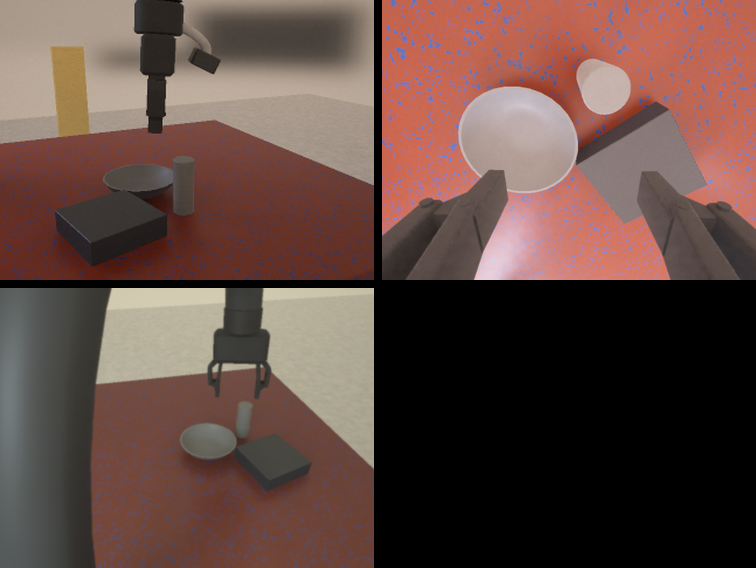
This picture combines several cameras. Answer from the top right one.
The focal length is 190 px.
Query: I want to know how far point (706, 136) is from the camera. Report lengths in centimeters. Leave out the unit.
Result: 24
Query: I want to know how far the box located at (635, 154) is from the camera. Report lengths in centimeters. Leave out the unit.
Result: 21
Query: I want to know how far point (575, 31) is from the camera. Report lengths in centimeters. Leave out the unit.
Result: 19
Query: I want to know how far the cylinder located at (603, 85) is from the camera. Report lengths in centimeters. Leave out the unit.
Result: 13
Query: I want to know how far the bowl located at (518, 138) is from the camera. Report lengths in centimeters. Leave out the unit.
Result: 23
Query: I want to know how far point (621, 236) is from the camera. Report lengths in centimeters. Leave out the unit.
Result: 31
